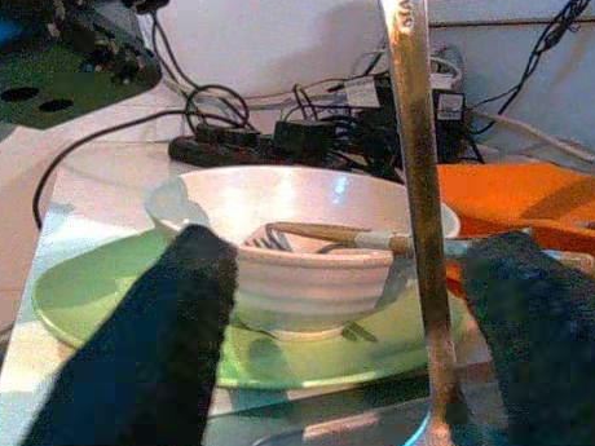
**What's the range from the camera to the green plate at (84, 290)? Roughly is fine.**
Around 29 cm.

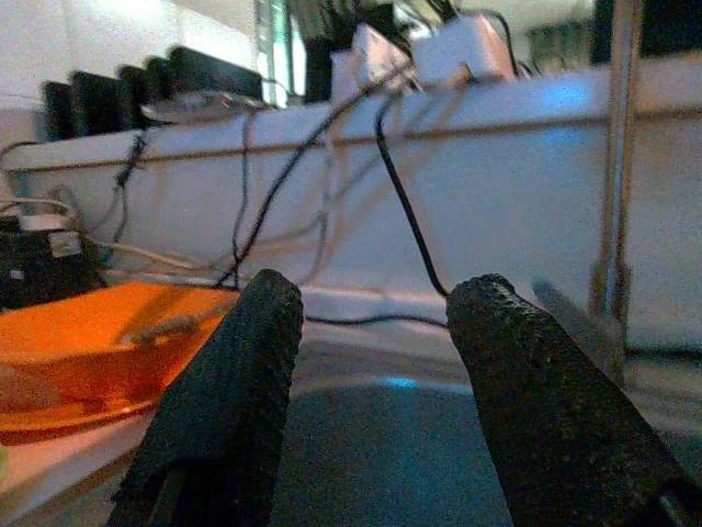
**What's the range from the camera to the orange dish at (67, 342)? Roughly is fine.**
Around 38 cm.

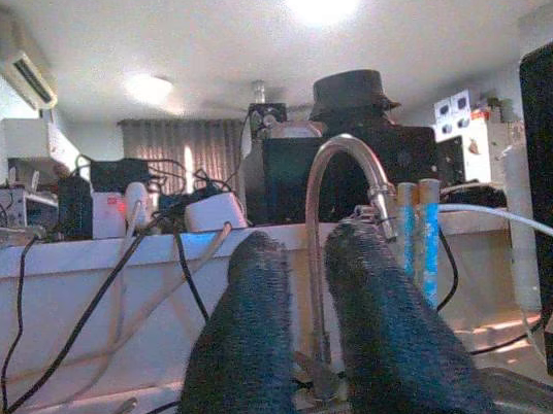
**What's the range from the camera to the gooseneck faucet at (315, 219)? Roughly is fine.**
Around 53 cm.

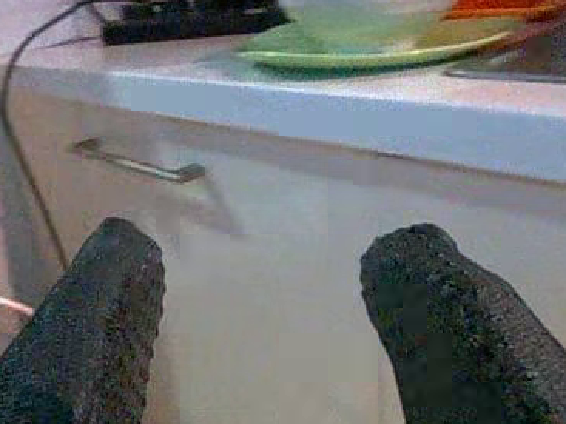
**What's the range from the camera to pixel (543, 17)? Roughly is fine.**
Around 60 cm.

